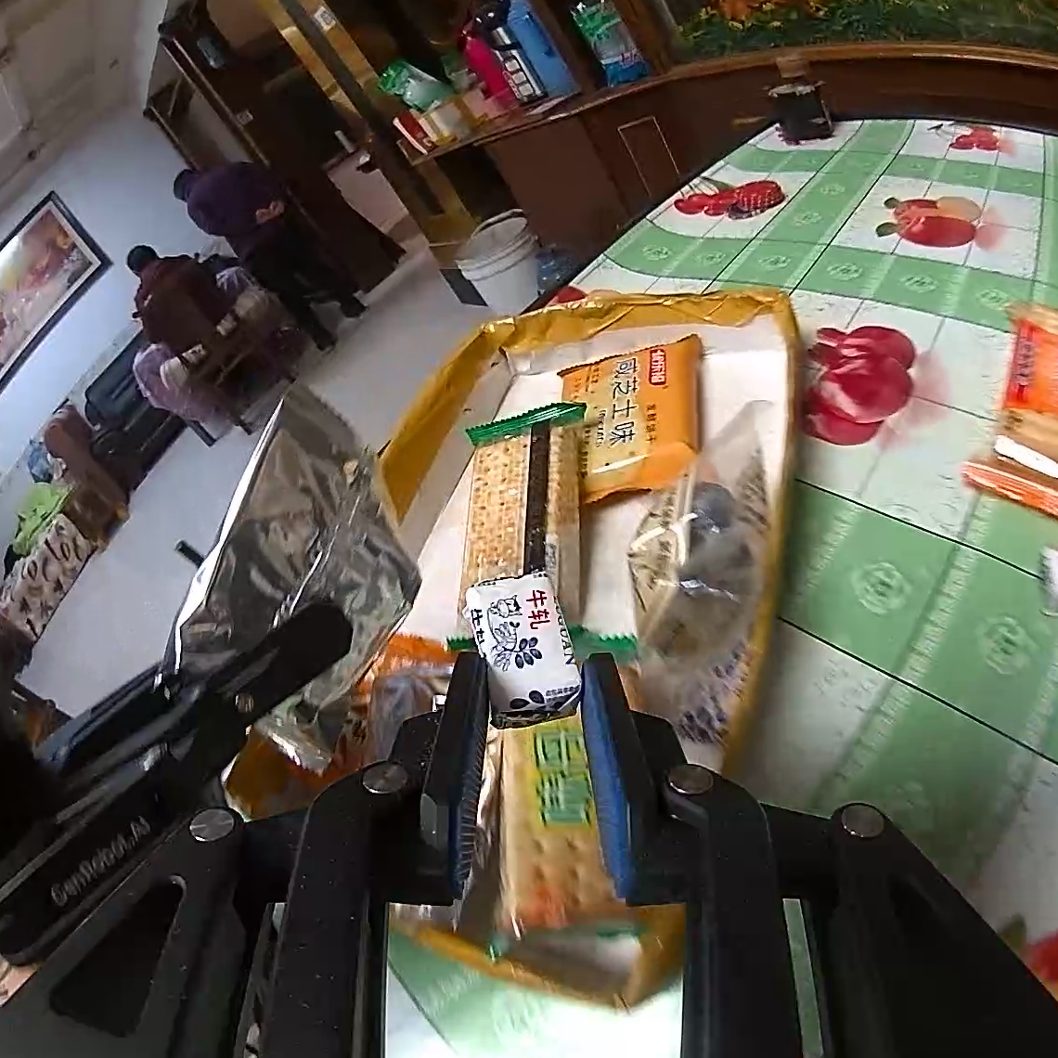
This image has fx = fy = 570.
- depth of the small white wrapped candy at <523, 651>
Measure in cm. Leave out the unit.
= 12.2
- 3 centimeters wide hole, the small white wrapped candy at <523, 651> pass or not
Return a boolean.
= true
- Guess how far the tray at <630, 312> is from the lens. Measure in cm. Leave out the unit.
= 29.5
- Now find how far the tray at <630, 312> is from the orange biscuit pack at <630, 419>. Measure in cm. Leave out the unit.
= 7.6
